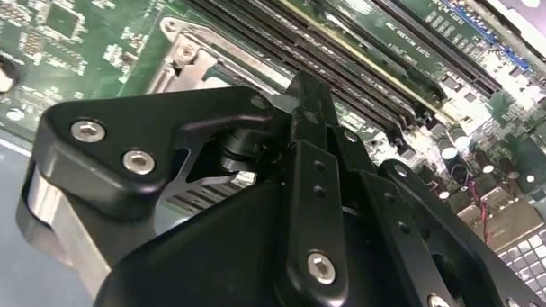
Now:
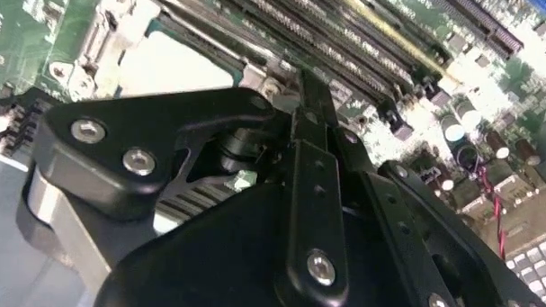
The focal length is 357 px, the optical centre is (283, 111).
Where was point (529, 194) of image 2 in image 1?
[510, 202]
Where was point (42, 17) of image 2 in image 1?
[118, 63]
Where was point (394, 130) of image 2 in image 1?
[401, 153]
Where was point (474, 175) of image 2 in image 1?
[465, 187]
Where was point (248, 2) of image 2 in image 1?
[285, 53]
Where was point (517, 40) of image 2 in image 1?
[497, 83]
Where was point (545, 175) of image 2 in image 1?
[523, 186]
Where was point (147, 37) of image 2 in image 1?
[204, 81]
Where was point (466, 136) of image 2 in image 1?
[459, 154]
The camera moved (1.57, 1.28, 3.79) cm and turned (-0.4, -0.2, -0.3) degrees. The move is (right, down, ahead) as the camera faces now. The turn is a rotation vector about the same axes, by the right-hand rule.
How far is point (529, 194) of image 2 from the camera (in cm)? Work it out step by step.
Same point in image 1: (510, 202)
Lens distortion: small
With the camera's turn undone = (510, 202) rotated by (0.4, 0.2, 0.3) degrees = (511, 201)
Parallax in x = 511 − 529 = -18 px
Pixels from centre = 511 − 283 = 228 px
Depth = (focal length × move right − pixels from centre × move ahead) ÷ parallax = (357 × 1.57 − 228 × 3.79) ÷ (-18) = (560.49 − 864.12) ÷ (-18) = -303.63 ÷ (-18) = 16.9 cm
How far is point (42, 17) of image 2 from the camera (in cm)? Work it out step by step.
Same point in image 1: (118, 63)
Lens distortion: small
With the camera's turn undone = (118, 63) rotated by (0.4, 0.2, 0.3) degrees = (120, 60)
Parallax in x = 120 − 42 = 78 px
Pixels from centre = 120 − 283 = -163 px
Depth = (focal length × move right − pixels from centre × move ahead) ÷ parallax = (357 × 1.57 − (-163) × 3.79) ÷ 78 = (560.49 − (-617.77)) ÷ 78 = 1178.26 ÷ 78 = 15.1 cm
